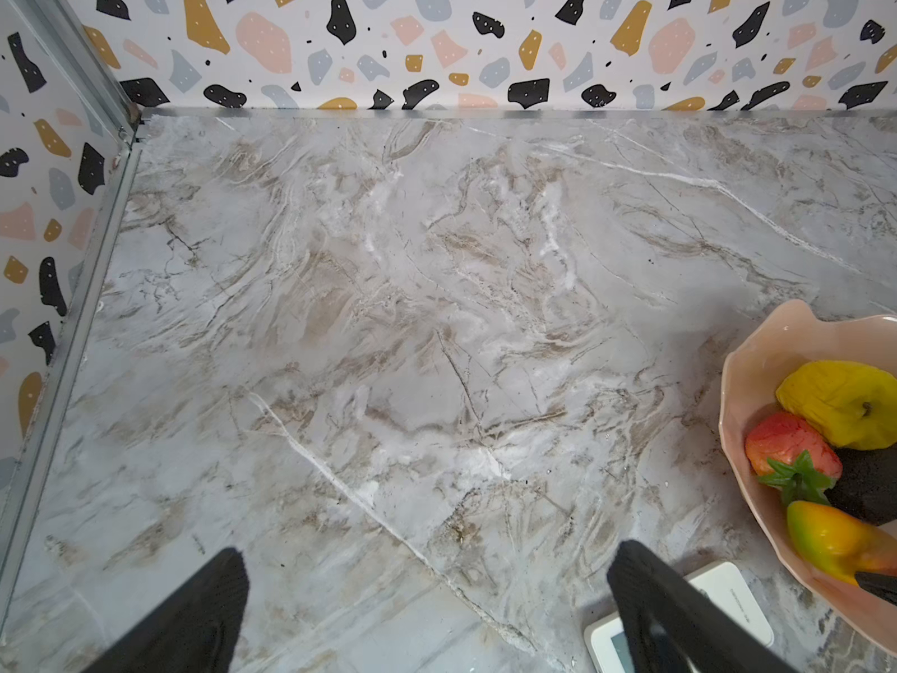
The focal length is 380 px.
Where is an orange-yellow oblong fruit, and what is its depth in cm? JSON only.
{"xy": [840, 539], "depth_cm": 25.2}
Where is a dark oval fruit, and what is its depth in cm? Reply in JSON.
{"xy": [875, 481], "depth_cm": 28.3}
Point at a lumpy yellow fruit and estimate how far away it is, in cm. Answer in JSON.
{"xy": [843, 405], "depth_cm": 29.1}
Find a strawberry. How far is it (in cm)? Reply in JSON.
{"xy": [789, 446], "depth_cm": 29.0}
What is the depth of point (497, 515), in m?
0.310
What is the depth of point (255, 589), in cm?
28.1
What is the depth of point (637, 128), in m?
0.501
